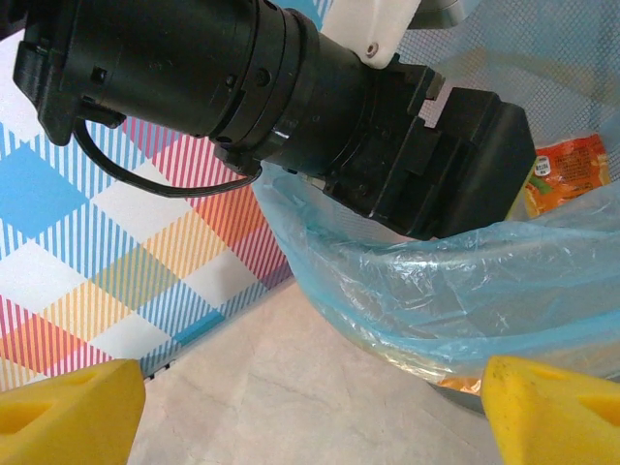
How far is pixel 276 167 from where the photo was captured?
0.235 meters

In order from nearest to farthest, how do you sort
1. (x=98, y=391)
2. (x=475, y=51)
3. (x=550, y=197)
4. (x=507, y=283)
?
(x=98, y=391) < (x=507, y=283) < (x=550, y=197) < (x=475, y=51)

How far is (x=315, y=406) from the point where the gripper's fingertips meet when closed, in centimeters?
37.2

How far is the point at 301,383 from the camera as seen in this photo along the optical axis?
1.491ft

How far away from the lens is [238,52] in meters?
0.120

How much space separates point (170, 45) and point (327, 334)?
1.385 ft

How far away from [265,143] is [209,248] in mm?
436

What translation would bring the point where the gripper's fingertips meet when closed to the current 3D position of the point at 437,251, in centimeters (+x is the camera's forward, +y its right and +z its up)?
(5.1, 4.8, 2.8)

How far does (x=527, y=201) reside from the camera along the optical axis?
31.7cm

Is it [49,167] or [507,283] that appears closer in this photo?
[507,283]

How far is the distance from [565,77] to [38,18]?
0.340 metres

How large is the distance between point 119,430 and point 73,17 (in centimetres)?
10.7

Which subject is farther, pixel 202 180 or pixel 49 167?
pixel 202 180

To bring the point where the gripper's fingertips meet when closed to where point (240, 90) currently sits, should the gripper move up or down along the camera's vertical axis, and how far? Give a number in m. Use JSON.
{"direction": "up", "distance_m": 0.082}

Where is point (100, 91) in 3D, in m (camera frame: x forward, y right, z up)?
(0.111, -0.061, 0.042)

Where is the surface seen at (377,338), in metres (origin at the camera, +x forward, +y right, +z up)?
(0.183, 0.034, -0.050)

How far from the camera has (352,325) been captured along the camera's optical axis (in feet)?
0.628

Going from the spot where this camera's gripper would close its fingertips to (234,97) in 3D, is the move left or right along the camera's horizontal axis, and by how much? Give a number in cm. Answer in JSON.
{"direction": "left", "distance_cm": 2.5}

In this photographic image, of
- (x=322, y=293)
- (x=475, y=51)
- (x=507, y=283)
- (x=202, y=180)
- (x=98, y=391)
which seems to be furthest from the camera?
(x=202, y=180)

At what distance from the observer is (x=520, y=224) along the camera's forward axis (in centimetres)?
13.3

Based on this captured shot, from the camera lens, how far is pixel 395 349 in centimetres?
18.1

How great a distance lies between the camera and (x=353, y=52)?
0.515 feet

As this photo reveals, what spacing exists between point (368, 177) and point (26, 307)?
544 millimetres

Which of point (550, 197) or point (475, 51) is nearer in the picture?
point (550, 197)

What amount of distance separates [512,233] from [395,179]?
4.6 cm

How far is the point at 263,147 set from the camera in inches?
5.73

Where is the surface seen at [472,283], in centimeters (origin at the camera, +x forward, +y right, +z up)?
(14.1, 6.2, -1.8)
